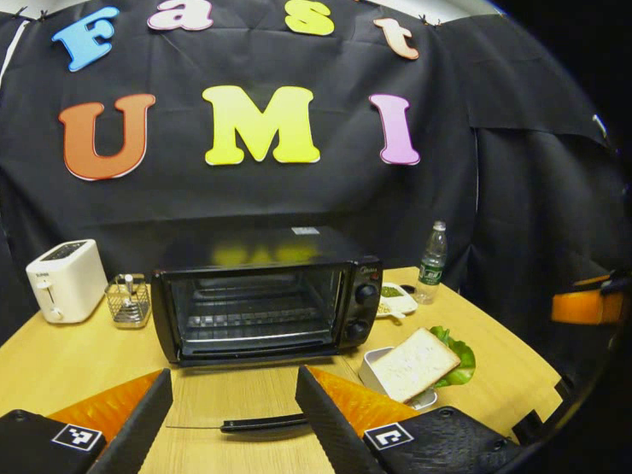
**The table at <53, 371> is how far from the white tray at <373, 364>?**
0.503 m

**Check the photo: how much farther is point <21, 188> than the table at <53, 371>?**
0.204 m

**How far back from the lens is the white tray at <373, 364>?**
0.342 m

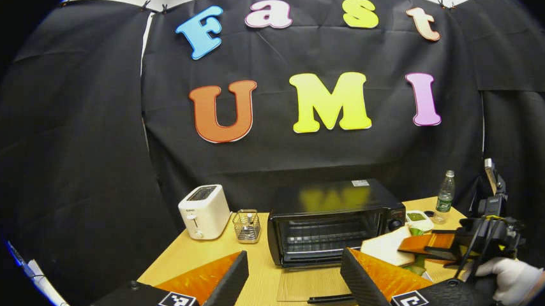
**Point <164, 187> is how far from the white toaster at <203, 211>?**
0.440 m

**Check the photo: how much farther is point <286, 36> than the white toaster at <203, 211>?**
0.197 m

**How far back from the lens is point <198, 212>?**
0.579 m

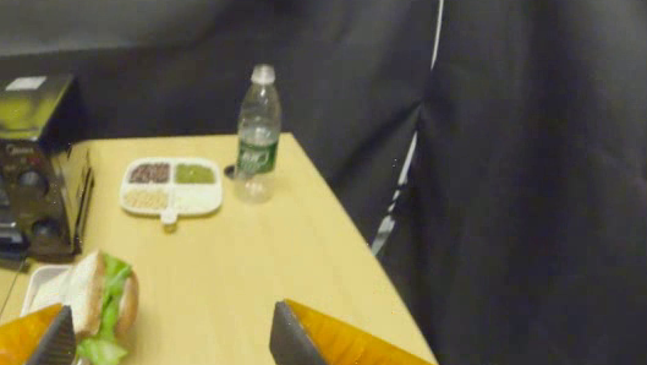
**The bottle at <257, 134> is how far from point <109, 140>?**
0.371 m

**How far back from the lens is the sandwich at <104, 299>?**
0.276 m

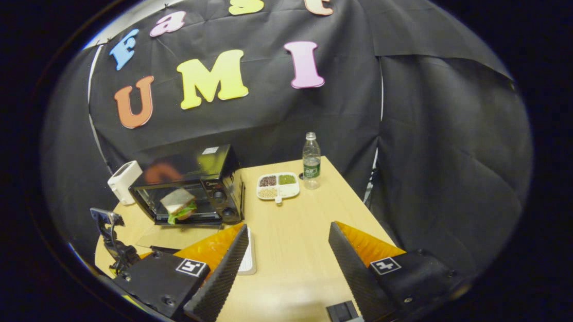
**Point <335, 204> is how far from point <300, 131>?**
0.442 m

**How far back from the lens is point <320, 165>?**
0.722 m

